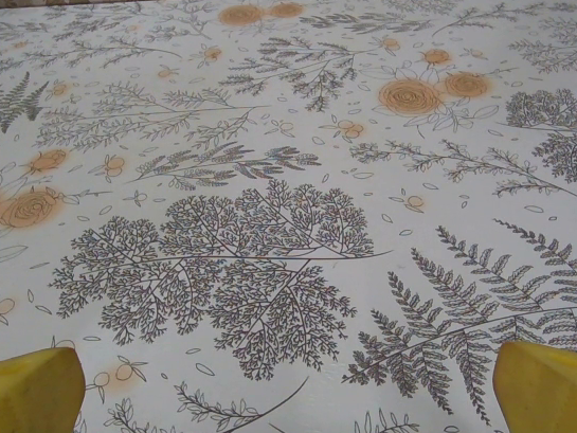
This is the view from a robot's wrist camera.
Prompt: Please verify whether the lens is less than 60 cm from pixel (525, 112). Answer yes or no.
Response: Yes.

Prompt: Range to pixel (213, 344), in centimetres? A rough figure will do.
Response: 17 cm.

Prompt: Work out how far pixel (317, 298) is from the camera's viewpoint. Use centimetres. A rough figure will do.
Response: 19 cm.

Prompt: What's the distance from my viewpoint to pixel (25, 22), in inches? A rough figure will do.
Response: 15 in.

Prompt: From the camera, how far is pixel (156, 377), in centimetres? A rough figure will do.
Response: 17 cm.

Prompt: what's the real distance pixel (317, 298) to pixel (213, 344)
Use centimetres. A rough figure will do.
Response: 5 cm.

